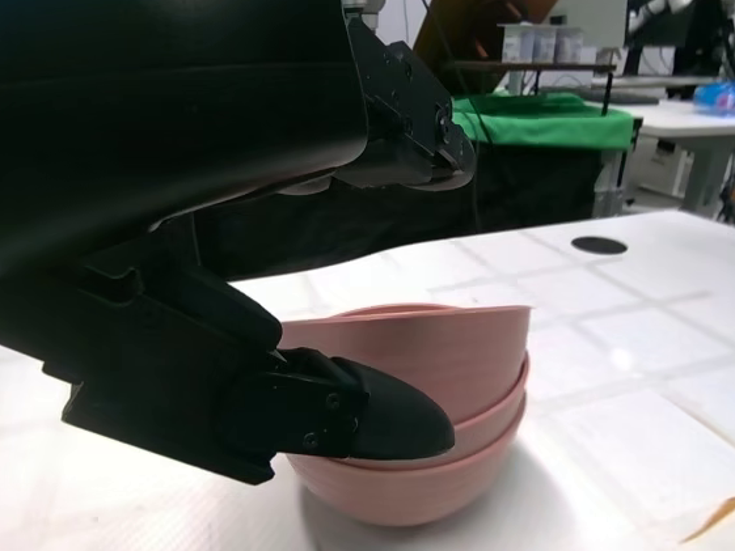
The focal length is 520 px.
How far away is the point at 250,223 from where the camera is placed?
0.840 metres

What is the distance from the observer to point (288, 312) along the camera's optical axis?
0.446m

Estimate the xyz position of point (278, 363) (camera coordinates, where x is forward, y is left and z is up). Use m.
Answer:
(0.104, 0.018, -0.018)

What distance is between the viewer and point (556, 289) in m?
0.479

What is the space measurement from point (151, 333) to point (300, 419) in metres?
0.034

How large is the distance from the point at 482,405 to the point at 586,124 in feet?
2.916

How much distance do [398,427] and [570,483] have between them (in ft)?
0.602

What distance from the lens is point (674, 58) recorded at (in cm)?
261.4

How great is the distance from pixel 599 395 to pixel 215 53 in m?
0.328

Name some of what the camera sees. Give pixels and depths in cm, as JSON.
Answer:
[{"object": "green cloth", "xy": [548, 118], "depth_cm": 94.7}]

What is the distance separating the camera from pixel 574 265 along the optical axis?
540mm

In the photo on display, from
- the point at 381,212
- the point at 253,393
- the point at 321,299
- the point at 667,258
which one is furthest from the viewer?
the point at 381,212

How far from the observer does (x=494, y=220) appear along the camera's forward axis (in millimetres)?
982

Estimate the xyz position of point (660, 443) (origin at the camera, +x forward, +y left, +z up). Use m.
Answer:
(0.284, -0.165, -0.094)

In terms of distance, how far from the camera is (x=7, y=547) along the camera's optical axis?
225 millimetres

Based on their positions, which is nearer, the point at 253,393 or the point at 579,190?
the point at 253,393

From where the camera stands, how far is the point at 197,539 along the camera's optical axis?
0.229 m

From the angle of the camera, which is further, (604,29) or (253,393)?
(604,29)
